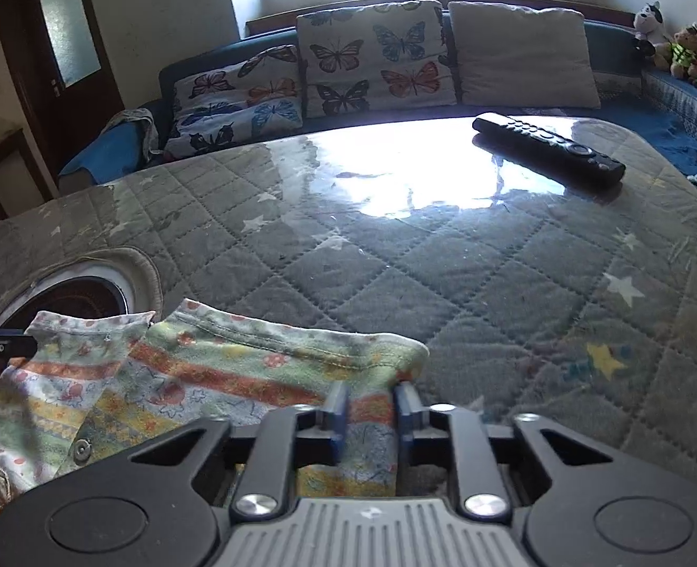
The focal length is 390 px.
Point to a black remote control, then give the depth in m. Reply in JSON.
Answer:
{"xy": [547, 148], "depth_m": 0.309}

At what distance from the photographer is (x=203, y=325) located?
0.224 m

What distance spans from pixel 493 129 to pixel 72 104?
277.8 cm

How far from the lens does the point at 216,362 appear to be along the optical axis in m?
0.201

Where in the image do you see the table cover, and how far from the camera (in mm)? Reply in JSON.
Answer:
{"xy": [528, 273], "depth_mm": 217}

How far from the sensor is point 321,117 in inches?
59.06

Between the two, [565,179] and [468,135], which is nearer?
[565,179]

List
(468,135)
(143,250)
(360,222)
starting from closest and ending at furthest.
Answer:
(360,222)
(143,250)
(468,135)

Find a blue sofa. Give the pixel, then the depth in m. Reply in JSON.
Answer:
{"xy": [628, 44], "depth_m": 1.180}

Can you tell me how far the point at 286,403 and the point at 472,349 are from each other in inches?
3.70

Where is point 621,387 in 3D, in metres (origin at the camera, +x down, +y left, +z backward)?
(0.049, -0.130, -0.150)

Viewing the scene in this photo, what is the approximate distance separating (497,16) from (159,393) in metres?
1.681

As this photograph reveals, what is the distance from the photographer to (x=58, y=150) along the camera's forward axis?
80.59 inches

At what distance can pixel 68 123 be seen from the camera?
2028mm

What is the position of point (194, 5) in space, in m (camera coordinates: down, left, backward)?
(-1.343, 0.763, -1.434)

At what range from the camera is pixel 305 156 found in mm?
394

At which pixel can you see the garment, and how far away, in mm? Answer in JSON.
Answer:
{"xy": [245, 369], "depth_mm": 195}

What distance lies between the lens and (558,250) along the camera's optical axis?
22.7 centimetres

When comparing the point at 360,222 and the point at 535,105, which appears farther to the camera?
the point at 535,105

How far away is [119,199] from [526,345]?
474 millimetres

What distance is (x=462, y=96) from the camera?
4.673 feet
